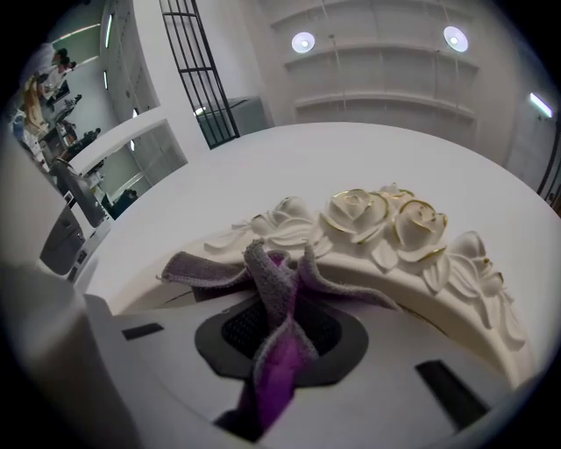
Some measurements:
point 382,264 distance from lens: 0.075 m
3D dist point 344,267 to point 325,250: 0.018 m
point 372,233 depth (from camera): 0.081 m
distance from camera to point 305,300: 0.078 m
